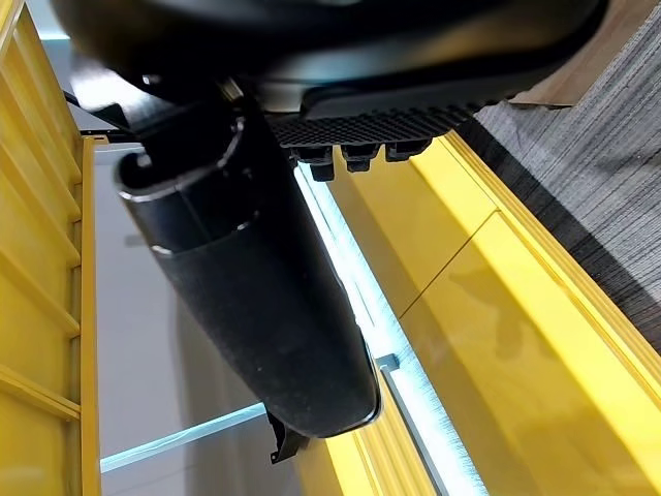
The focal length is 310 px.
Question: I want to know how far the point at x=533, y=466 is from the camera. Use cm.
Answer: Looks like 57.6 centimeters.

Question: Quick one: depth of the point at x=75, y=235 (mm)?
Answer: It's roughly 722 millimeters from the lens.

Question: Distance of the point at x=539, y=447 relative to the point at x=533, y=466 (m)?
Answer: Looks like 0.049 meters.

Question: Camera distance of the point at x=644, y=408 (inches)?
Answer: Approximately 16.0 inches.

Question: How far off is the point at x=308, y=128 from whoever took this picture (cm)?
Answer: About 7.2 centimeters.

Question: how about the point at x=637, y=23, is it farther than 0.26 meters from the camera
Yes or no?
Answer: Yes.

